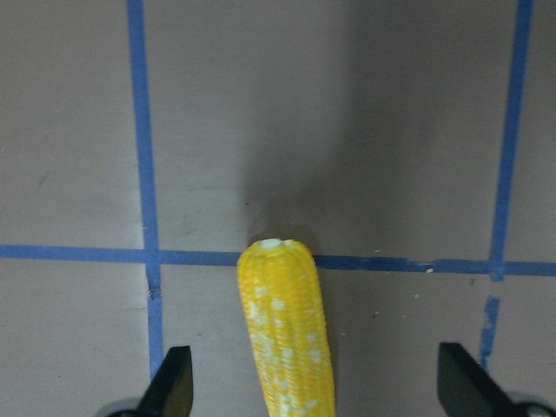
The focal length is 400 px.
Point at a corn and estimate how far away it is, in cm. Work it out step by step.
Location: (276, 271)
Edges: (250, 336), (324, 324)
Size in the image = √((324 − 250)² + (336 − 324)²) = 75 px
True size ≈ 4.4 cm
Distance = focal length × true size ÷ size in the image = 400 × 4.4 ÷ 75 = 23.5 cm
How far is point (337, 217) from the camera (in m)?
0.24
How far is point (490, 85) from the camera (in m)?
0.22
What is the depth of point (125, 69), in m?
0.22
